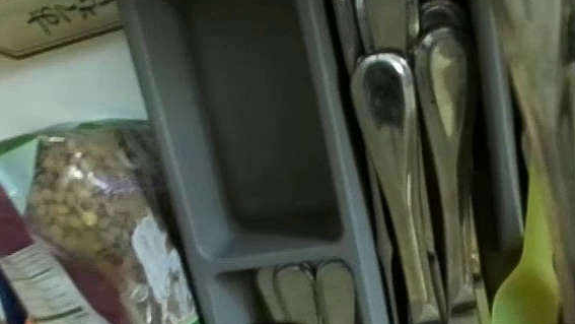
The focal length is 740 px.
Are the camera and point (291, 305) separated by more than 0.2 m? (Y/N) Y
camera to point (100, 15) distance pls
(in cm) 34.5 cm
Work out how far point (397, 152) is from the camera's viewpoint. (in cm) 29.4 cm
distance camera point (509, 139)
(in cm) 28.0 cm
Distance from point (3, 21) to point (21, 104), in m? 0.036 m
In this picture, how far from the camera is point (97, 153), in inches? 11.7 in
